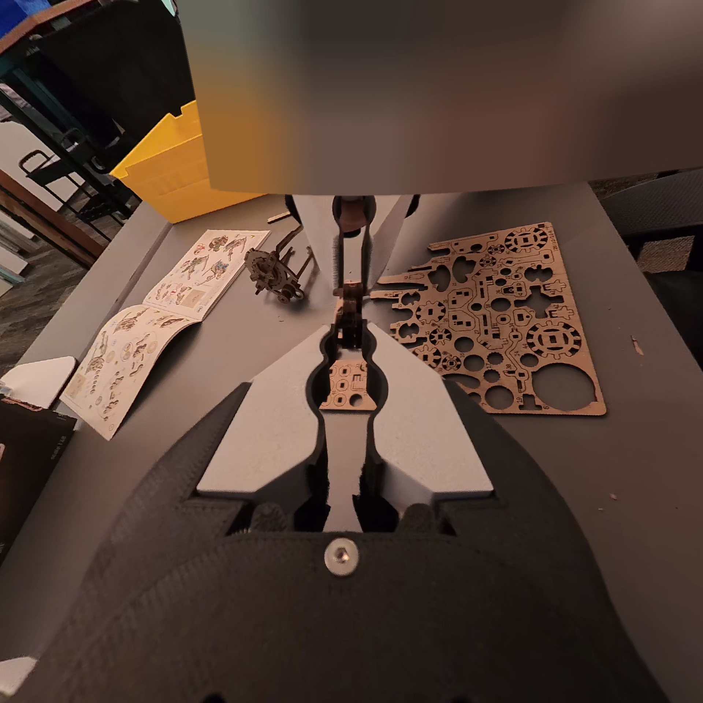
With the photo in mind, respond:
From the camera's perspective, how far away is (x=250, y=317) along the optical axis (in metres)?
0.319

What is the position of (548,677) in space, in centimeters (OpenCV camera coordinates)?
(2.6, 4.2, 3.8)

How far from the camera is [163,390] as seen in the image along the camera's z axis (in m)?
0.303

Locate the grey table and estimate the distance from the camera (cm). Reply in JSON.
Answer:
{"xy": [571, 476], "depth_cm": 15.6}

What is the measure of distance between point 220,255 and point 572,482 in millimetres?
443

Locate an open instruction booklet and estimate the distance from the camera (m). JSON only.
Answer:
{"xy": [163, 315], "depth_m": 0.363}

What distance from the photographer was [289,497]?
0.069 metres

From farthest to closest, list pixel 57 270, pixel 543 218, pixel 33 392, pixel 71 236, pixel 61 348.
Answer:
pixel 57 270 → pixel 71 236 → pixel 61 348 → pixel 33 392 → pixel 543 218

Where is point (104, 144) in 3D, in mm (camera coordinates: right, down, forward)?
(-1815, -1517, 2165)

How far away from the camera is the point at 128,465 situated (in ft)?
0.872

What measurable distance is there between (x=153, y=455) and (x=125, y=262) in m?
0.421

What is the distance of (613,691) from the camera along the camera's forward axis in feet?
0.123

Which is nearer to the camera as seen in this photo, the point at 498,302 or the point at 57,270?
the point at 498,302

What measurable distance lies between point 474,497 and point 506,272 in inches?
8.66

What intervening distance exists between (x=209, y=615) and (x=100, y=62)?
1.267m

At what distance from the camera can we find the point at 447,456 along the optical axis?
0.071 m

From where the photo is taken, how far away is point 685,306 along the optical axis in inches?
11.66

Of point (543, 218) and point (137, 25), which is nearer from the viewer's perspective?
point (543, 218)

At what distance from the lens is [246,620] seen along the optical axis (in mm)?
43

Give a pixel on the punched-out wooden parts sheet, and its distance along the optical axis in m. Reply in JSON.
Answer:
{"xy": [505, 323], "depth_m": 0.211}
